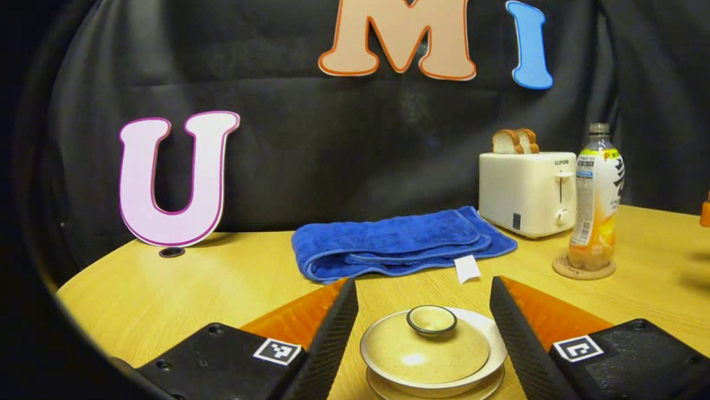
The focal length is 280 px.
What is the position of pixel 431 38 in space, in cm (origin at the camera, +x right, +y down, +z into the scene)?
(17.0, -45.3, 55.8)

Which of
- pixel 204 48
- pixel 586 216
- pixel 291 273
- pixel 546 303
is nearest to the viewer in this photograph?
pixel 546 303

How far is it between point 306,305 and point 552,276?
324 millimetres

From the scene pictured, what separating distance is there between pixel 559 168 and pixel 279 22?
69.0cm

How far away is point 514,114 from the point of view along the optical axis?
666mm

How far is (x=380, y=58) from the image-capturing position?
550 millimetres

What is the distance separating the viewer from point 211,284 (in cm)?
34.9

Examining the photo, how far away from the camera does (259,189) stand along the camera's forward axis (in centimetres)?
58.7

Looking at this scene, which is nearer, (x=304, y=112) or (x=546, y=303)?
(x=546, y=303)

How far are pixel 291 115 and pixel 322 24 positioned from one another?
248 millimetres

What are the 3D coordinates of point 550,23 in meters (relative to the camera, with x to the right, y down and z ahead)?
(0.654, -0.696, 0.595)

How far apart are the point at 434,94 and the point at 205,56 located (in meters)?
0.572

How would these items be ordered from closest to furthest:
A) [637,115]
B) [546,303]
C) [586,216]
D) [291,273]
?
[546,303], [586,216], [291,273], [637,115]

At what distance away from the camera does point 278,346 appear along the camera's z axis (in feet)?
0.263

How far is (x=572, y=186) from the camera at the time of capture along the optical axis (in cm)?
39.4

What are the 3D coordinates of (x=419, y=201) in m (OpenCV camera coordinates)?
(0.156, 0.005, 0.656)

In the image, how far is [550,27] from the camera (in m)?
0.599

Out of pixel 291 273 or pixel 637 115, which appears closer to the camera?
pixel 291 273

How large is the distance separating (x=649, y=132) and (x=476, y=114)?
75.9 centimetres

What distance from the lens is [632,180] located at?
0.653 metres

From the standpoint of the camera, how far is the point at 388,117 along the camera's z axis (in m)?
0.594

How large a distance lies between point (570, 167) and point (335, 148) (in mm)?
483

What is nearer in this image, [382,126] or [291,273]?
[291,273]
